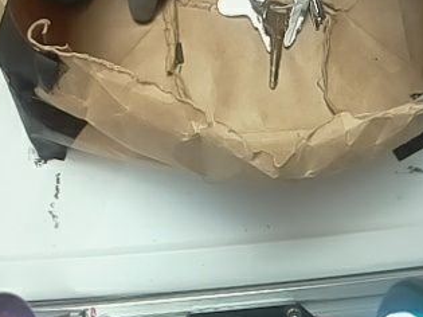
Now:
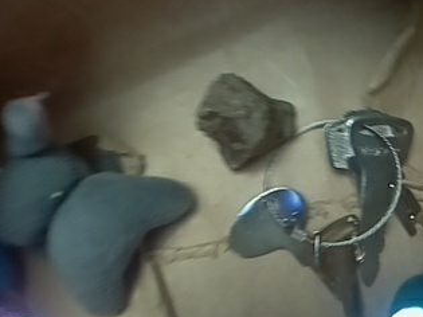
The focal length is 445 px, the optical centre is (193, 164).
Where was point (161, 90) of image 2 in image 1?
out of view
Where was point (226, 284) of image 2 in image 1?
[210, 25]
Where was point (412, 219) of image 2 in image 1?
[319, 20]
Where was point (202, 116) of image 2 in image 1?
out of view
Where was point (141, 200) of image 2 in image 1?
out of view
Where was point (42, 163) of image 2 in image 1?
out of view
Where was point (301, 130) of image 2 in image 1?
out of view
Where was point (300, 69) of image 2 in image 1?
out of view
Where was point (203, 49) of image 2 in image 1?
out of view
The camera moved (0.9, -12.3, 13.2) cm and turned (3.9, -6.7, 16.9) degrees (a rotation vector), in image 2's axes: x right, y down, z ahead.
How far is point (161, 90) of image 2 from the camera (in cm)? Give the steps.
Match in image 1: out of view, so can't triangulate
Estimated depth ≈ 18.2 cm
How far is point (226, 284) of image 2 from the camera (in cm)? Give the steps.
Match in image 1: (210, 25)
Lens distortion: small
Without the rotation = (210, 25) rotated by (-3.9, 6.7, -16.9) degrees = (225, 50)
Shift in y = 50 - 284 = -234 px
Pixels from centre = 50 - 164 = -114 px
Depth = (focal length * move down - pixels from centre * move ahead) / shift = (445 * (-12.3) - (-114) * 13.2) / (-234) = (-5473.5 - (-1504.8)) / (-234) = -3968.7 / (-234) = 17.0 cm
